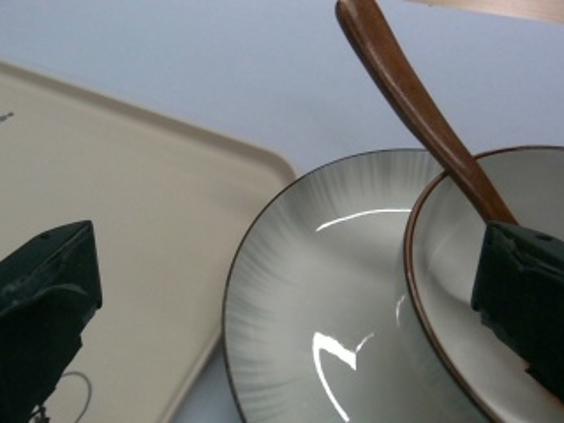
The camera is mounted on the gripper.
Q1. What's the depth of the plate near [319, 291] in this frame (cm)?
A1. around 19.3 centimetres

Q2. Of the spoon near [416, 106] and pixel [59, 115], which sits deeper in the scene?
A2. pixel [59, 115]

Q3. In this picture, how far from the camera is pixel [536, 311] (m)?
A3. around 0.076 metres

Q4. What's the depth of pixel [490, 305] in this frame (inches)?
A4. around 3.4 inches

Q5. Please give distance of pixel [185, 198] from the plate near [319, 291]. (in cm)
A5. around 10.1 centimetres

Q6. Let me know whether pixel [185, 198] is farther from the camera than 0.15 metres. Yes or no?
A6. yes

